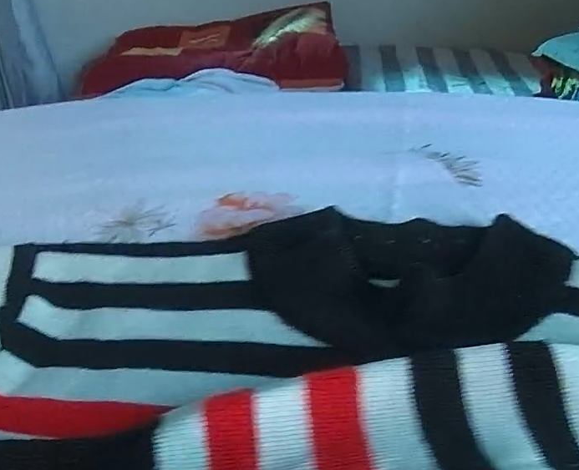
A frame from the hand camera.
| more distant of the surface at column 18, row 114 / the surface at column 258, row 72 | The surface at column 258, row 72 |
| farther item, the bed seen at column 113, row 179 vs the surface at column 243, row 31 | The surface at column 243, row 31 |
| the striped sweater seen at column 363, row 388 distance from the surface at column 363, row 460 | 29 mm |
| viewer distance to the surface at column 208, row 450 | 190 mm |
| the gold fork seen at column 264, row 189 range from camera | Not in this picture |
